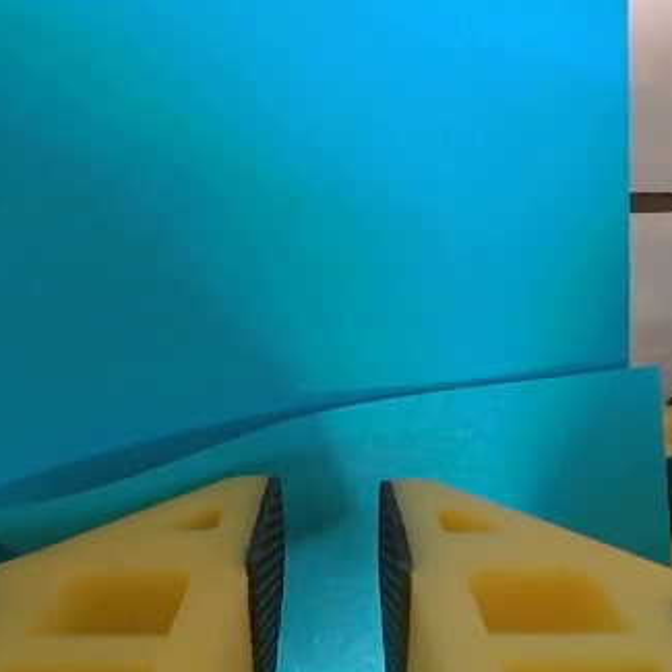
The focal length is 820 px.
Query: What is the two-direction offset between the gripper axis and the paper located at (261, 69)?
Options: left 0.8 centimeters, then down 4.4 centimeters | left 0.8 centimeters, then up 4.4 centimeters
Result: left 0.8 centimeters, then up 4.4 centimeters
Query: By how much should the gripper move forward to bring its tips level with the paper?
Result: 2.8 centimeters
